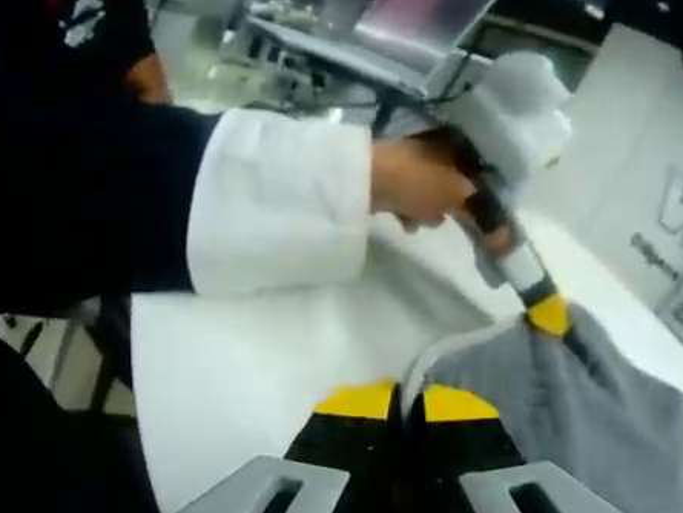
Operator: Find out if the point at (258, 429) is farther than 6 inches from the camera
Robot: no
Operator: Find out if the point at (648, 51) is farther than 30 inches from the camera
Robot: yes
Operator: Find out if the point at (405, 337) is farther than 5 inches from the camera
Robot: yes
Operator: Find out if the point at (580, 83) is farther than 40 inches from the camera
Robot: yes
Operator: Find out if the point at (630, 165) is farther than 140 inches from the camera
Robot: no
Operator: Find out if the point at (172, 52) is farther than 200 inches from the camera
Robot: no
